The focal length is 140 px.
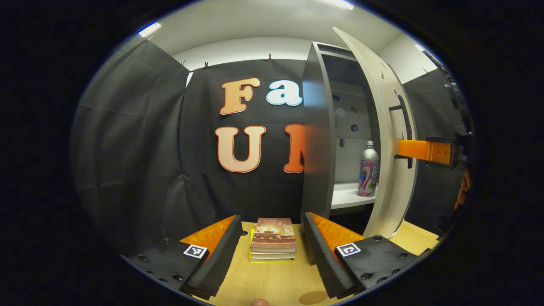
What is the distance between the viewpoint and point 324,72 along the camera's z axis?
1.021 feet

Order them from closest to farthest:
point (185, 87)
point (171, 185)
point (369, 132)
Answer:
point (369, 132)
point (171, 185)
point (185, 87)

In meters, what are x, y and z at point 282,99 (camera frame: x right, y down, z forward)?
(0.078, -0.407, 0.808)

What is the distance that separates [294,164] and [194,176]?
64.5cm

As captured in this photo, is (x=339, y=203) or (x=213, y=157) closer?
(x=339, y=203)

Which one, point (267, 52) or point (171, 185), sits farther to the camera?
point (267, 52)

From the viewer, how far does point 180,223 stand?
0.632 m

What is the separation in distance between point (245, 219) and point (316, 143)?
705mm

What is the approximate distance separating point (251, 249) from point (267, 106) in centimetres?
85.7

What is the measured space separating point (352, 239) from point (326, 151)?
0.297 meters

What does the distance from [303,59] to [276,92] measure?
1.579ft

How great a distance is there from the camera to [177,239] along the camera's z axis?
0.568 meters

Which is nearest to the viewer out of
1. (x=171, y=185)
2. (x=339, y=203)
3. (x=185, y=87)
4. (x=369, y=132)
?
(x=339, y=203)

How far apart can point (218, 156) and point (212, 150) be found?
63 millimetres

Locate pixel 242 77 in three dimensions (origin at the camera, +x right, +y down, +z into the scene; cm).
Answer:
(-20.8, -63.5, 82.4)

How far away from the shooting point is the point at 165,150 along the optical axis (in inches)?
25.48

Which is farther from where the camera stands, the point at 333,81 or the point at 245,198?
the point at 245,198

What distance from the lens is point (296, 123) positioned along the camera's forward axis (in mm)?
791

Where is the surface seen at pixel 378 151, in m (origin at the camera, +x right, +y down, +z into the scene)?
(0.527, -0.023, 0.513)

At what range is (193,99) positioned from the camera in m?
0.793

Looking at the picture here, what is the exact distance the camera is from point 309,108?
1.771 feet

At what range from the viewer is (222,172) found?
81.0 centimetres

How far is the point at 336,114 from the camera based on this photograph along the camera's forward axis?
600 mm
